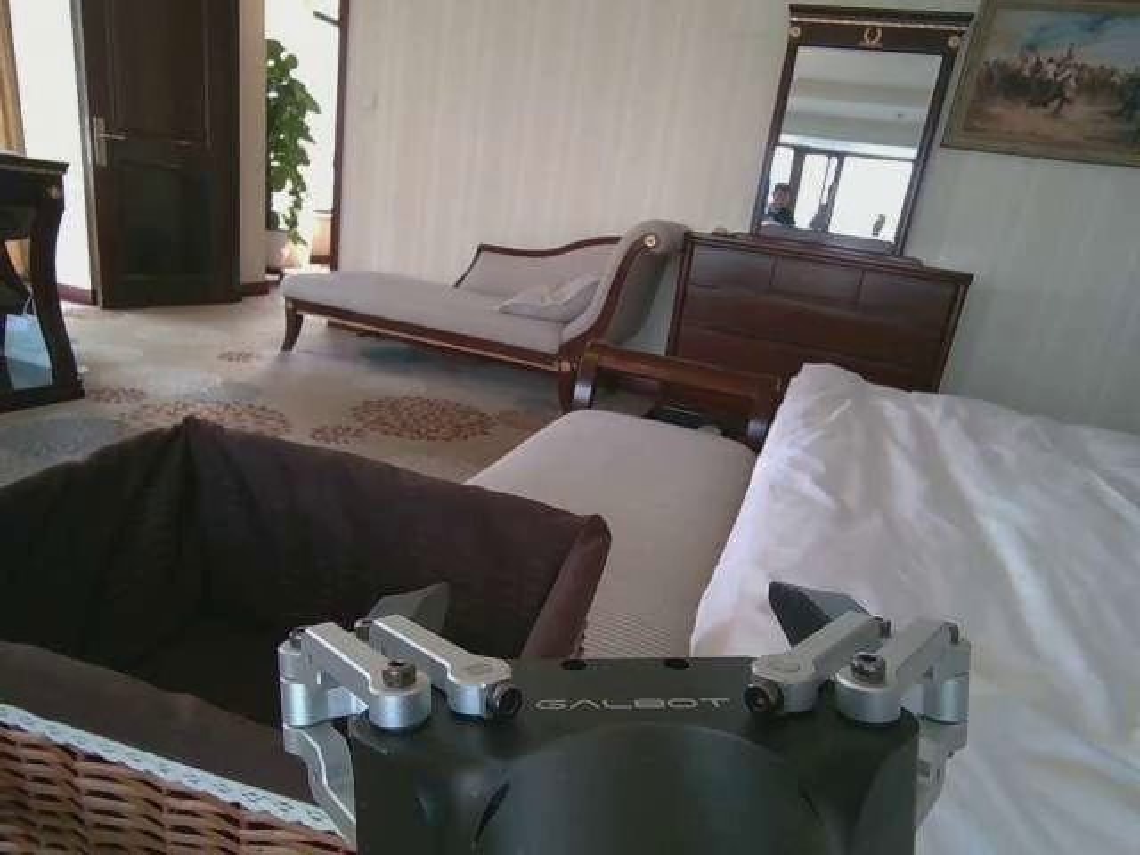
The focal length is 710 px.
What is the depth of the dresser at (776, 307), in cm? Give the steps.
Real size ≈ 113.3 cm
Edges: (677, 293), (954, 334)
Apparent size = √((954 - 677)² + (334 - 293)²) = 280 px
Depth = focal length × real size / apparent size = 710 × 113.3 / 280 = 287.3 cm
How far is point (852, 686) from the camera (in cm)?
13.2
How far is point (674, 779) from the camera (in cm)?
11.3
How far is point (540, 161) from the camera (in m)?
3.61
